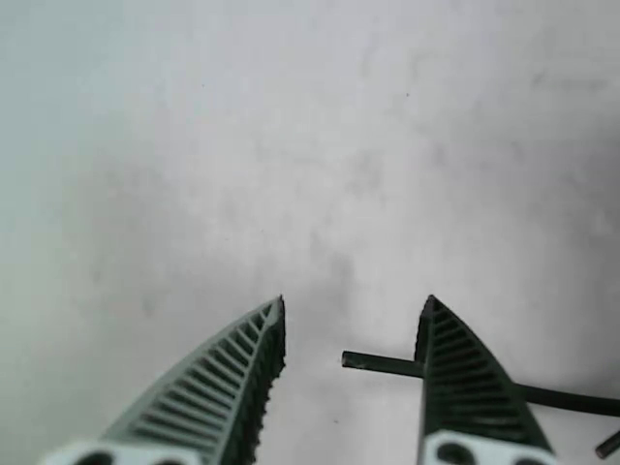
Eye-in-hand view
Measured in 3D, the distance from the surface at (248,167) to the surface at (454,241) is 8.9 cm.
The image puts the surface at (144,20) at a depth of 21.7 cm.
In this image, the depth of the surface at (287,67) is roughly 19.3 cm.
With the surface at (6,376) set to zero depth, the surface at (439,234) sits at -2.7 cm.
